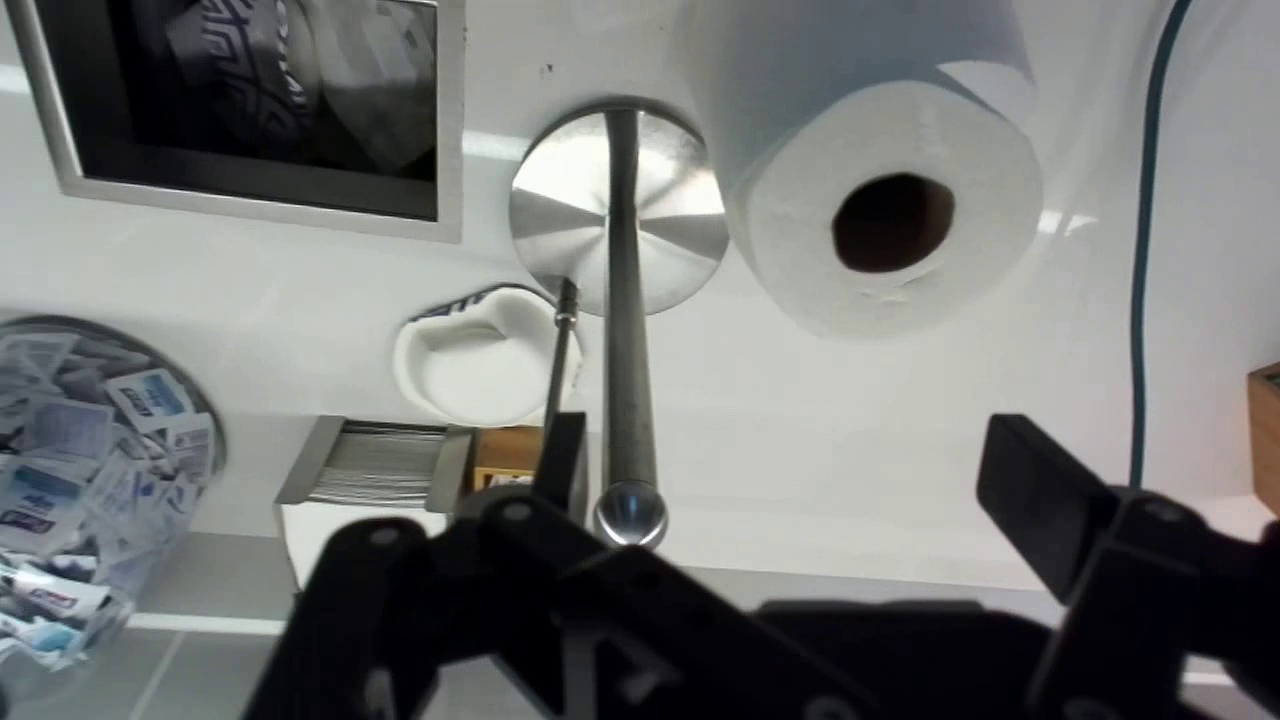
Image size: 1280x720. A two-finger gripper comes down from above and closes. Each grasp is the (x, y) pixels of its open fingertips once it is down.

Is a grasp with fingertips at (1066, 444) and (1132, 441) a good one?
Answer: No

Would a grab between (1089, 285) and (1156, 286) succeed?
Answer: Yes

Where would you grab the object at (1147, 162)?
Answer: [[1090, 329], [1158, 291]]

